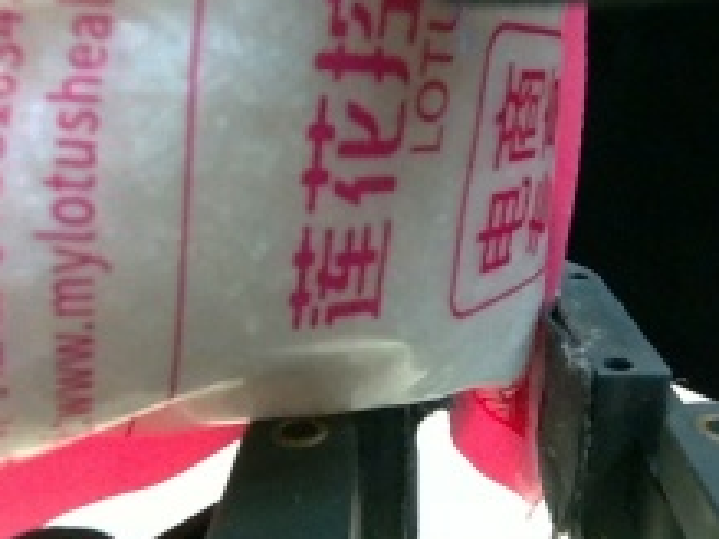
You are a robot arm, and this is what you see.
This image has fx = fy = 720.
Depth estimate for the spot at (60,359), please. 0.063 m
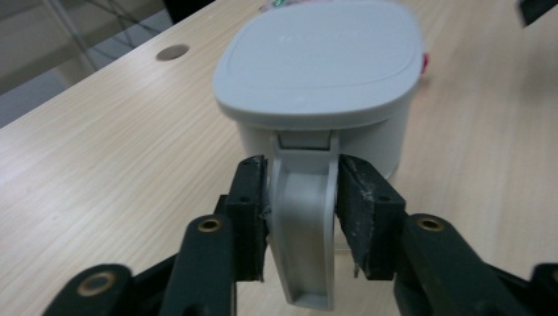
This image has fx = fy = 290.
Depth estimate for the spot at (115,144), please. 0.278 m
